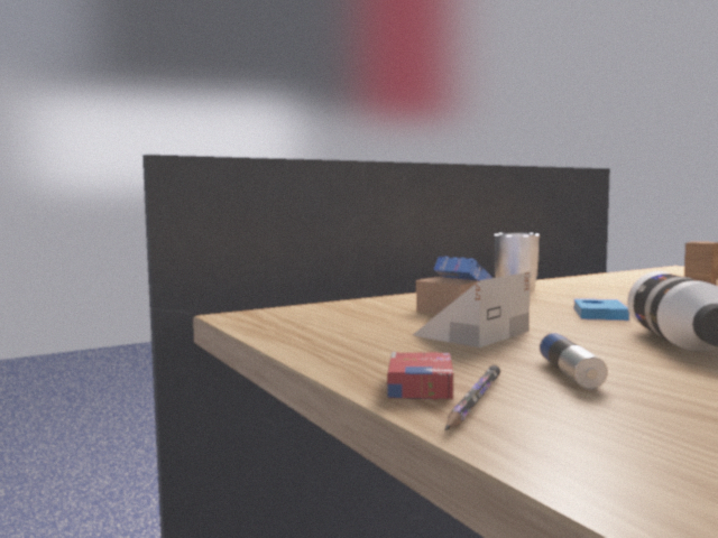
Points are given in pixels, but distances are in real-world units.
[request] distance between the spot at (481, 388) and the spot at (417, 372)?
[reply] Around 39 millimeters
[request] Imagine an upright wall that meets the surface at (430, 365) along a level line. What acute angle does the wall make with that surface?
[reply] Around 90°
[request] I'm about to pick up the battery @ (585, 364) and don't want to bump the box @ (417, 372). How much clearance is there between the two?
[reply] Around 71 millimeters
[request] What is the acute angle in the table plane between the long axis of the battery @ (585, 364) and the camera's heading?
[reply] Around 1°
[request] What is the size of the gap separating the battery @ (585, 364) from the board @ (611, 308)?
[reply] Around 169 millimeters
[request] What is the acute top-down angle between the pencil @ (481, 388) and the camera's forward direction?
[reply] Around 25°
